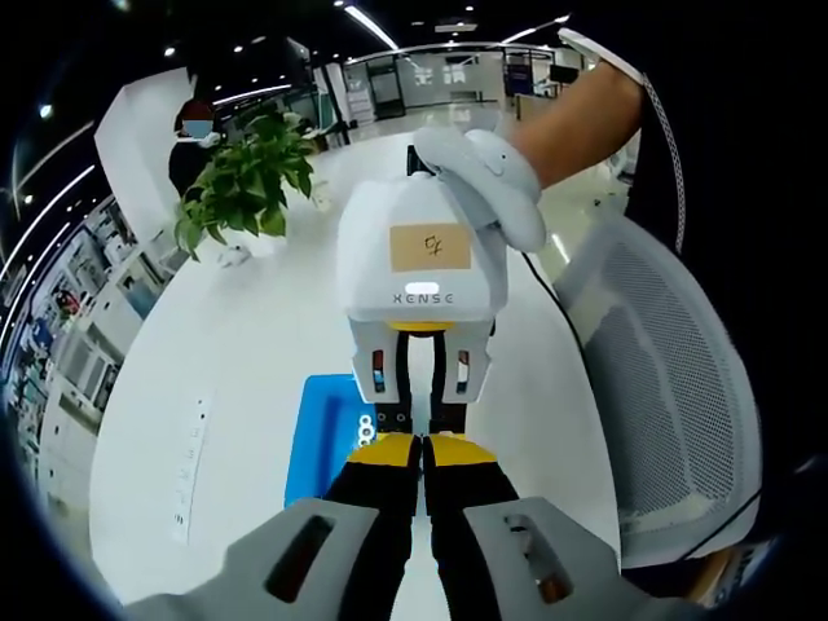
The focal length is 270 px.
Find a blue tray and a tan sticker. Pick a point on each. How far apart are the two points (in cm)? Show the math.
Blue tray: pixel (326, 436), depth ~ 29.5 cm
Tan sticker: pixel (421, 246), depth ~ 8.6 cm
Offset in the image plane ~ 20.8 cm
Depth offset = 29.5 - 8.6 = 20.9 cm
Straight-line distance = sqrt(offset in the image plane**2 + depth offset**2) = sqrt(20.8**2 + 20.9**2) = 29.5 cm
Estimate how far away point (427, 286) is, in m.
0.09
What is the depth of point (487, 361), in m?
0.16
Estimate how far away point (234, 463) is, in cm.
27.5
